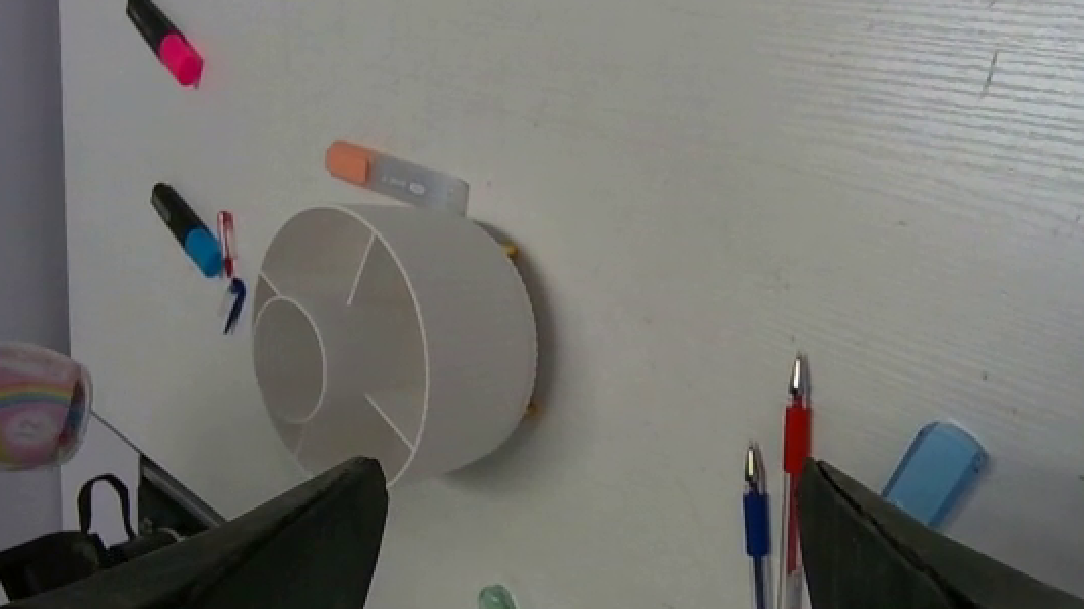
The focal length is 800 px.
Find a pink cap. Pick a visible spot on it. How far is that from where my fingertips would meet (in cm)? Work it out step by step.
Where the fingertips would meet: at (590, 476), depth ≈ 14.9 cm
Pink cap: at (179, 55), depth ≈ 59.7 cm
Ahead = object depth - fingertip depth = 59.7 - 14.9 = 44.8 cm
Right of the fingertips ≈ -33.1 cm
Down from the fingertips ≈ -26.9 cm
Total distance = sqrt(ahead^2 + right^2 + down^2) = sqrt(44.8^2 + (-33.1)^2 + (-26.9)^2) = 61.9 cm
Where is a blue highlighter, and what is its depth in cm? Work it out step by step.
Pixel: (944, 457)
Edge pixels: (907, 452), (967, 494)
Span in pixels = sqrt((967 - 907)^2 + (494 - 452)^2) = 73 px
Physical span ≈ 2.8 cm
Distance from the camera = focal length * physical span / span in pixels = 800 * 2.8 / 73 = 30.7 cm
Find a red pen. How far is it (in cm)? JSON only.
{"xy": [796, 435], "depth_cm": 35.5}
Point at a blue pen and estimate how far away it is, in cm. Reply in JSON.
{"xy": [756, 498], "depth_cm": 37.2}
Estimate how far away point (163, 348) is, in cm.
71.2
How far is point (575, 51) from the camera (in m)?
0.40
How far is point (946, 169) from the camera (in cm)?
30.8
